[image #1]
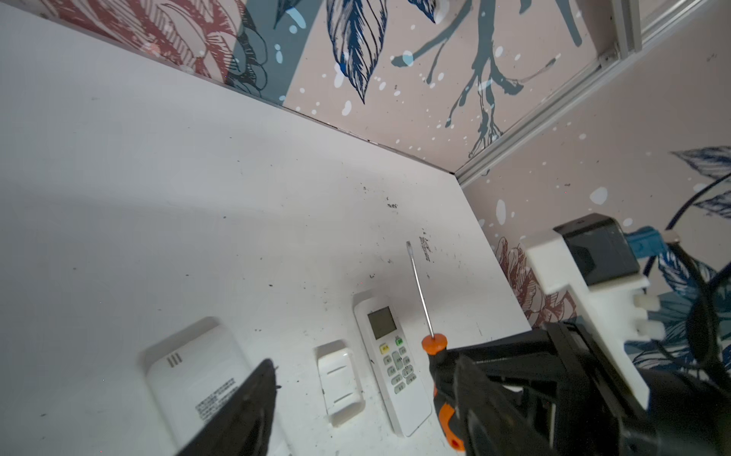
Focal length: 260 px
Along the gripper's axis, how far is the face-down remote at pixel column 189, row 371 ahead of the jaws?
5.3 cm along the approach axis.

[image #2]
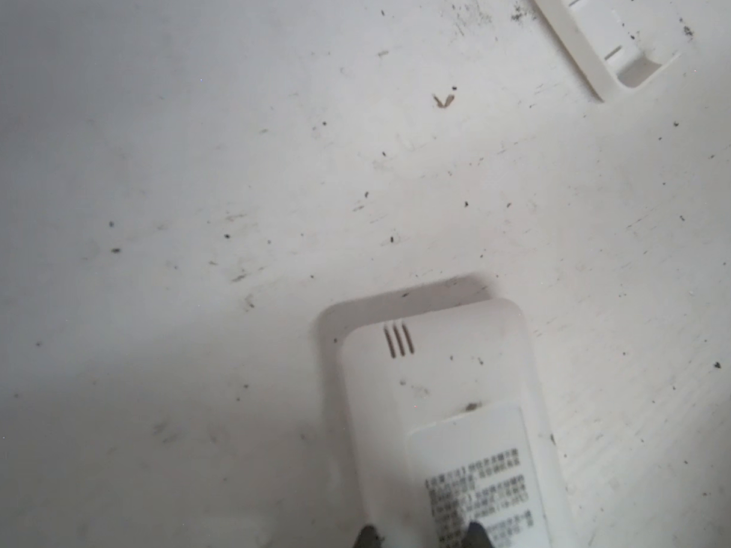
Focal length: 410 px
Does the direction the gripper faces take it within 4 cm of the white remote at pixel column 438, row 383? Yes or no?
yes

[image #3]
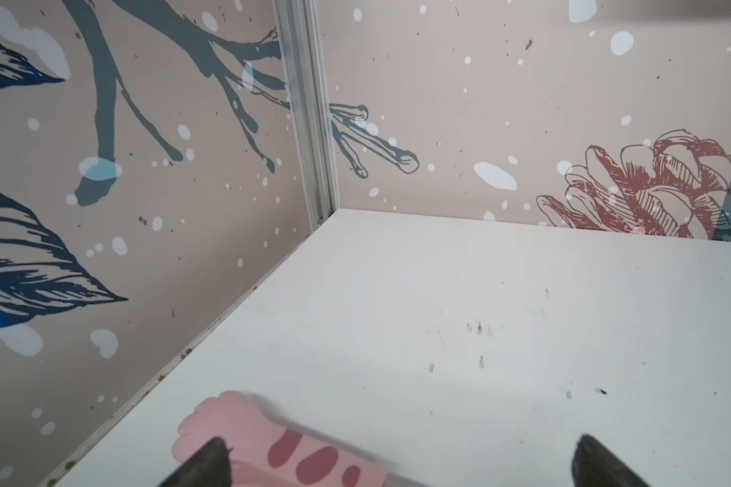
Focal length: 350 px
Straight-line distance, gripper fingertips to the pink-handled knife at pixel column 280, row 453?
Estimated at 12.1 cm.

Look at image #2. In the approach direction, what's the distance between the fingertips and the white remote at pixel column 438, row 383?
I'd say 2.2 cm.

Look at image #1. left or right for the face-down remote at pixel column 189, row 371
Left, no doubt.

